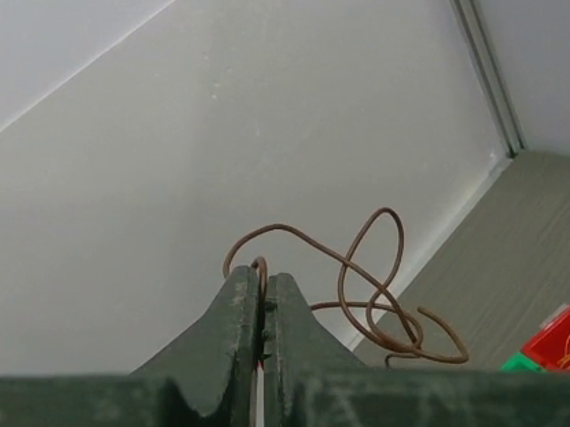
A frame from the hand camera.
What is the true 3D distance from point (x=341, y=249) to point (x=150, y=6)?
Somewhere around 461 mm.
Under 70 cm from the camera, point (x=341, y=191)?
no
